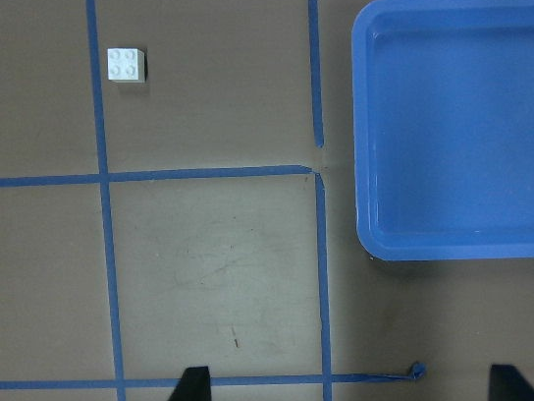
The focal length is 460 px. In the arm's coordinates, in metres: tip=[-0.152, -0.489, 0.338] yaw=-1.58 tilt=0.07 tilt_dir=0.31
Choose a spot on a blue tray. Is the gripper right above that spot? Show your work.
Blue tray: at (492, 99)
Spot straight below the gripper: (337, 243)
Error right in the image ≈ 0.168 m
Error up in the image ≈ 0.153 m
Image right, in the arm's axes = (cos(yaw), sin(yaw)) = (cos(-1.58), sin(-1.58)) = (-0.009, -1.000)
Image up, in the arm's axes = (-sin(yaw), cos(yaw)) = (1.000, -0.009)
Move = error right × image right + error up × image up = 0.168 × (-0.009, -1.000) + 0.153 × (1.000, -0.009) = (0.151, -0.169) m
Goal = tip + move = (-0.152, -0.489) + (0.151, -0.169) = (-0.001, -0.658) m
Length of the move = √(0.151² + (-0.169)²) = 0.227 m
Lined up (within 0.02 m)? 0.227 ≥ 0.02, so no
